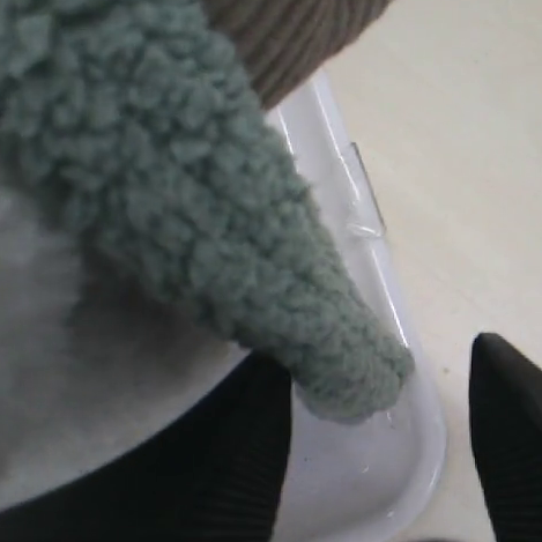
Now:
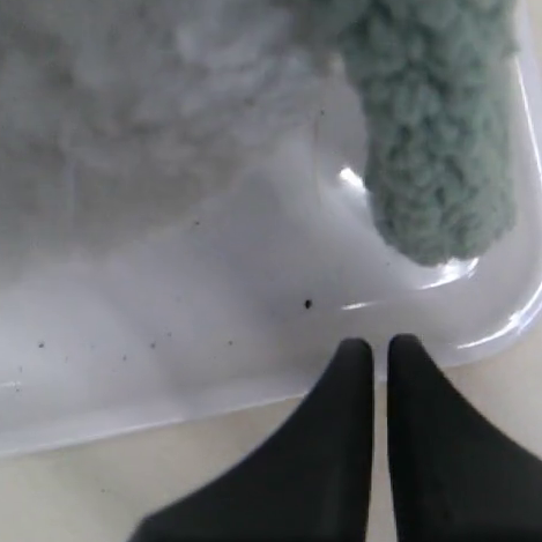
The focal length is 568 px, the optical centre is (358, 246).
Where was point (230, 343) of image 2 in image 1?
hidden
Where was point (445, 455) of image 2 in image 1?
on the gripper
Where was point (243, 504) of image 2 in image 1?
on the gripper
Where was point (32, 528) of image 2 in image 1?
out of view
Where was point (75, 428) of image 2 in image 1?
out of view
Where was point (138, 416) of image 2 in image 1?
out of view
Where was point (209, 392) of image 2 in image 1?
out of view
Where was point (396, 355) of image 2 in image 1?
on the gripper
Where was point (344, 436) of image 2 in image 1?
on the gripper
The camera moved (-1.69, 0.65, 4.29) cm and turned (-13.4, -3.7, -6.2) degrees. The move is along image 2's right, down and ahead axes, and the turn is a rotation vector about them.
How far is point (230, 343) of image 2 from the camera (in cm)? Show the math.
Match in image 1: hidden, so can't triangulate
Depth ≈ 16.1 cm
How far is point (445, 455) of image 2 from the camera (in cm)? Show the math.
Match in image 1: it moves with the camera, so can't triangulate
Depth ≈ 7.1 cm
